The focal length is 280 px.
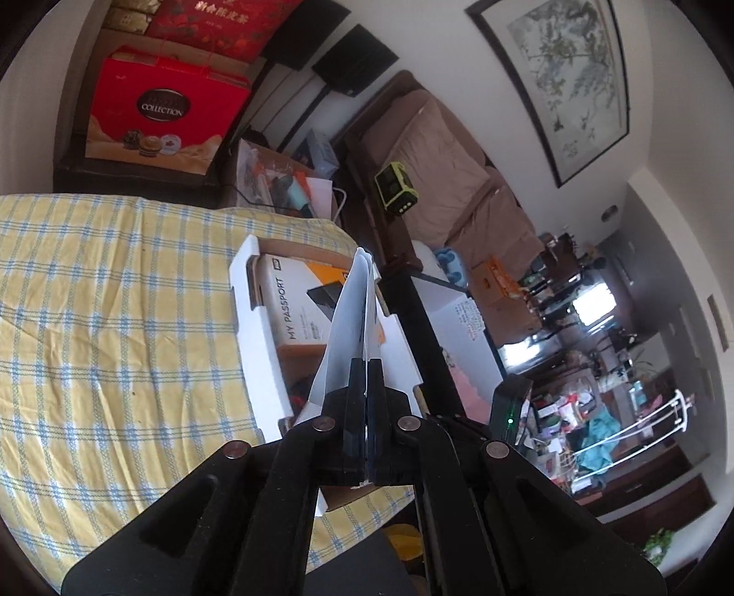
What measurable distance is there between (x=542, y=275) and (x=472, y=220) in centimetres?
159.7

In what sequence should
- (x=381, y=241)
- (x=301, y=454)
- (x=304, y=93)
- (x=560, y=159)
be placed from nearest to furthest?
(x=301, y=454) < (x=381, y=241) < (x=304, y=93) < (x=560, y=159)

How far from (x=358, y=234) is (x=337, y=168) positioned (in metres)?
0.32

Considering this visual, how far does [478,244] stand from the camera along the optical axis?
146.9 centimetres

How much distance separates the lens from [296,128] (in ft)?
2.81

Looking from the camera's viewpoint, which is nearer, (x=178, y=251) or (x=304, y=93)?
(x=178, y=251)

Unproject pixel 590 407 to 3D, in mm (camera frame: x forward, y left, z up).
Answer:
(1525, -1725, -851)

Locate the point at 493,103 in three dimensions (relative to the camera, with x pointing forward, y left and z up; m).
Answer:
(1.045, -0.629, 0.940)

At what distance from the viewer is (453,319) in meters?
0.71

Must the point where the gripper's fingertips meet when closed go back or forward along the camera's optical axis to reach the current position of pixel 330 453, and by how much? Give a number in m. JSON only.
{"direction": "back", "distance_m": 0.060}

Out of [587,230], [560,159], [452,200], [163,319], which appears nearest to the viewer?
[163,319]

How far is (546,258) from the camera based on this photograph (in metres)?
2.48

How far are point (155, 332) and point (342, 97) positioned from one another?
1044mm

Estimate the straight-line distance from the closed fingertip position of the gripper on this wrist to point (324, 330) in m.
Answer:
0.15

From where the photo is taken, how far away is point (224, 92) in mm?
389

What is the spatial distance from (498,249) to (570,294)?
242.9cm

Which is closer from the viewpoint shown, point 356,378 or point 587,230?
point 356,378

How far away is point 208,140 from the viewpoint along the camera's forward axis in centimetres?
47.1

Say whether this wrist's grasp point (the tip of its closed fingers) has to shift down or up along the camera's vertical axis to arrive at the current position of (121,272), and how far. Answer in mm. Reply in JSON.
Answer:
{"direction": "up", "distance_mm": 57}

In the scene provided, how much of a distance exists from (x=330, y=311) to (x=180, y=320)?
154 mm

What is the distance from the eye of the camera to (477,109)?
1.07 metres

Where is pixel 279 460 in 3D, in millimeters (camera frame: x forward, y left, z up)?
(61, 21, -41)

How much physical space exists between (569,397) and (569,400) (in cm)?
2.0

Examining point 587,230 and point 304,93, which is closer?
point 304,93

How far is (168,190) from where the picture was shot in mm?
484

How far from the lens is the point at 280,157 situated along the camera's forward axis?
696mm

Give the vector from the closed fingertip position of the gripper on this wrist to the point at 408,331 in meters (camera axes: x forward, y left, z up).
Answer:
(0.349, -0.076, -0.025)
